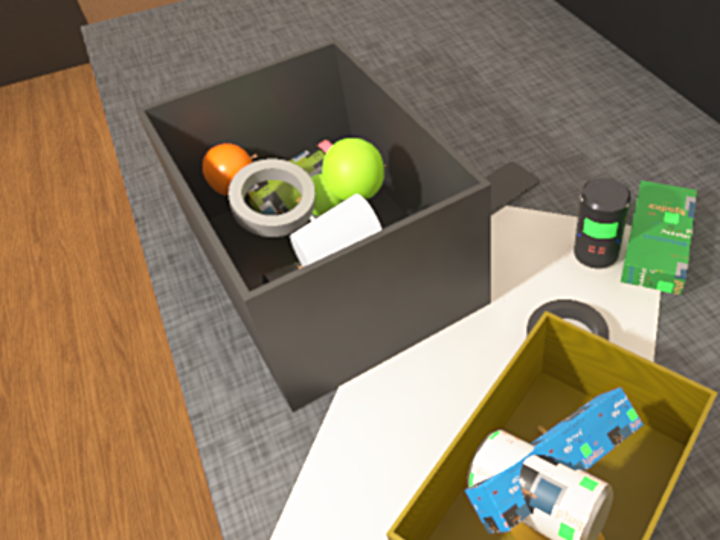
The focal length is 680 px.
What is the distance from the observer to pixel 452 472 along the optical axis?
2.289ft

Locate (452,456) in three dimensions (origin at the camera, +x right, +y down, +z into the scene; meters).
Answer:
(0.093, 0.187, 0.676)

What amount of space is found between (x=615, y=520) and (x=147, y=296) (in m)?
1.841

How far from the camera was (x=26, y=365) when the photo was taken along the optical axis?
2160 mm

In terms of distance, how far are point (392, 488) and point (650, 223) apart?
515 millimetres

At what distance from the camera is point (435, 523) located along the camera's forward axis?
72.5 centimetres

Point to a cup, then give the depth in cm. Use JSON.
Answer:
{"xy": [334, 231], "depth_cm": 80.2}

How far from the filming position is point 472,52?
1.358 metres

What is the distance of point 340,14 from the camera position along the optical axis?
1525 mm

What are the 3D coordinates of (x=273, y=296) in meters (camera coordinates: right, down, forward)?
(-0.086, 0.027, 0.714)

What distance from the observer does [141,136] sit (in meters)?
1.302

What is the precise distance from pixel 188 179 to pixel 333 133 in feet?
0.776

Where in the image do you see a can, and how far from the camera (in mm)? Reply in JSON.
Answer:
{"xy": [601, 223], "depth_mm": 866}

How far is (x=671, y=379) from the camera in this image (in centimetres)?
68.2

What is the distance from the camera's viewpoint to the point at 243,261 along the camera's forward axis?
1043 millimetres
